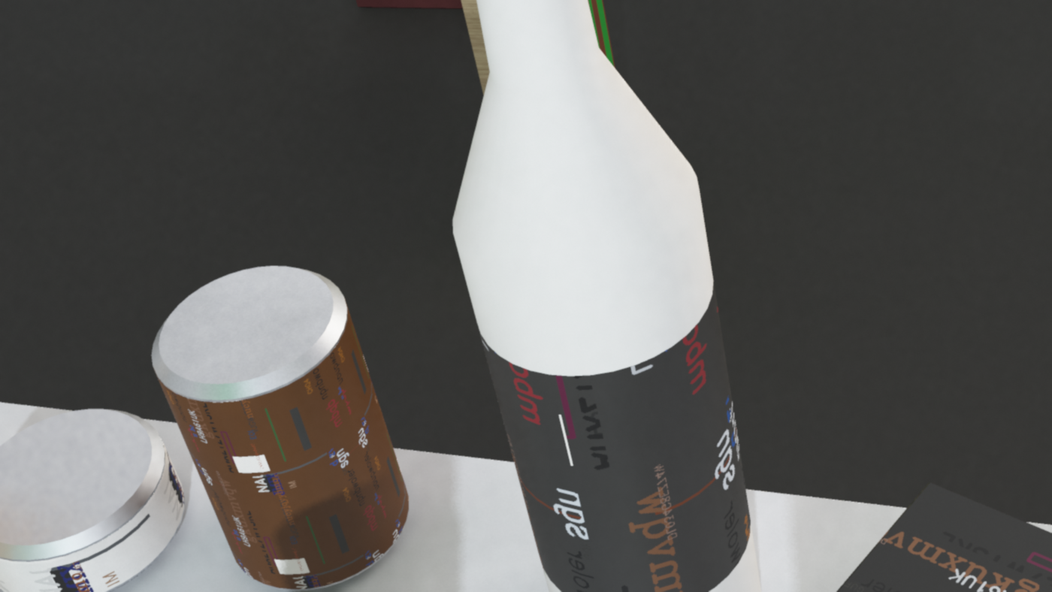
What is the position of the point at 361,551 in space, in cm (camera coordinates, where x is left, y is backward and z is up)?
(6.3, -68.4, -9.8)

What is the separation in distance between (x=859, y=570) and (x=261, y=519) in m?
0.28

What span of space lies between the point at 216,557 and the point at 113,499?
4.8cm

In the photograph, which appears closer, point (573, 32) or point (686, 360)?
point (573, 32)

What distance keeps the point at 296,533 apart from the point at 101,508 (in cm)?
8.7

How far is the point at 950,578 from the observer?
438 millimetres

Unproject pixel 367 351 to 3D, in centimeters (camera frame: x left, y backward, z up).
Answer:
(18.5, -206.6, -6.4)

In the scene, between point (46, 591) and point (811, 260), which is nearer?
point (46, 591)

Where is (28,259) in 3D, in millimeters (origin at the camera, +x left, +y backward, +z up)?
(659, -2346, 48)

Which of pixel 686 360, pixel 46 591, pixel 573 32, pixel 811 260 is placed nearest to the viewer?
pixel 573 32

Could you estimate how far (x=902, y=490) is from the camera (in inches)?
68.64

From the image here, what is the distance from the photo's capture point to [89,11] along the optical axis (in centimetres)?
286.8

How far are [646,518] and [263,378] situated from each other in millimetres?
148

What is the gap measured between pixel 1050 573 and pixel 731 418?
16.4 cm

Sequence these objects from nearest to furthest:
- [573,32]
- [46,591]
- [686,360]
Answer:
1. [573,32]
2. [686,360]
3. [46,591]

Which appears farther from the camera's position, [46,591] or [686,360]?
[46,591]

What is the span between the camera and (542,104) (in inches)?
19.54

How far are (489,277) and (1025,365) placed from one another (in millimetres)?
1428

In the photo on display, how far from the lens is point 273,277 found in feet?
2.19

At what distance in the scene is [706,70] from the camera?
239.4 cm

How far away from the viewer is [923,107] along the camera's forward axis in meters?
2.23

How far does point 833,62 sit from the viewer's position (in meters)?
2.35

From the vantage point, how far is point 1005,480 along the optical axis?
1.73 m
